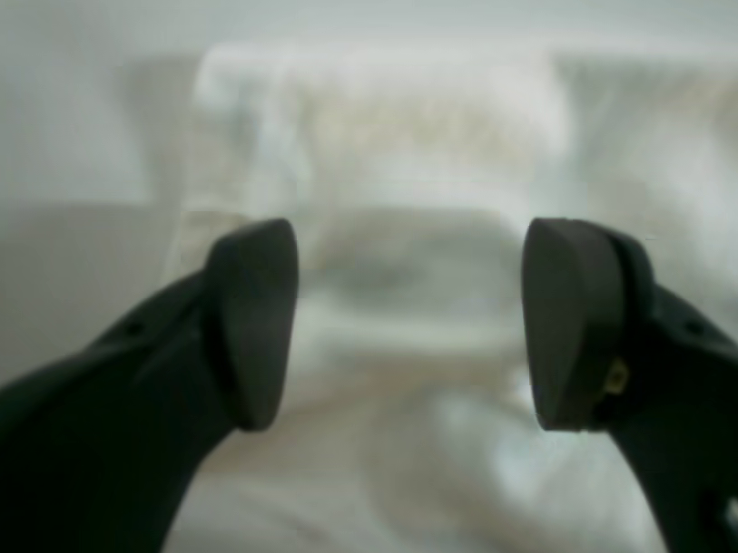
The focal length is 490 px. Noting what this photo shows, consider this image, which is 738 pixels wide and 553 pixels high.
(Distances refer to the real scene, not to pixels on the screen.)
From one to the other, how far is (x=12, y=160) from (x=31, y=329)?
0.053 meters

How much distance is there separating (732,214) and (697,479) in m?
0.081

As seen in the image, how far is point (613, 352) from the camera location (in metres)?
0.074

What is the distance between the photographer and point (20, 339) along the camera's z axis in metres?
0.171

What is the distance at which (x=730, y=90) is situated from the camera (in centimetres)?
11.2

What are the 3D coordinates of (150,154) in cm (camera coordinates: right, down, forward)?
(-6.1, -3.5, 14.8)

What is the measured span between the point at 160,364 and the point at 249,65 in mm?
92

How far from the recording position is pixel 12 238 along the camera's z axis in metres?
0.163

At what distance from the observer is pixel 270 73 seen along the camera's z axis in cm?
13.5

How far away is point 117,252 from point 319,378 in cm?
7.2

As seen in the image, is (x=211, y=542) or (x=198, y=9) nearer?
(x=198, y=9)

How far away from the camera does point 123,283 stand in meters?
0.159

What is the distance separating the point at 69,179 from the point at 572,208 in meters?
0.144

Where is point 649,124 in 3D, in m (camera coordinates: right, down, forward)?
(0.070, -0.038, 0.117)

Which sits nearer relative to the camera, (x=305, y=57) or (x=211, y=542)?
(x=305, y=57)

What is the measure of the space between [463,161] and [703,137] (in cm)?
6.0

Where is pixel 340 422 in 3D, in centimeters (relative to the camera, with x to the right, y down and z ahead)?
(-0.8, 4.4, 15.1)

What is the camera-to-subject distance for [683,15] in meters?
0.112

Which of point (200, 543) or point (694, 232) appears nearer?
point (694, 232)

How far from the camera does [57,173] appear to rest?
0.155 metres

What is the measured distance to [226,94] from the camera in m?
0.139
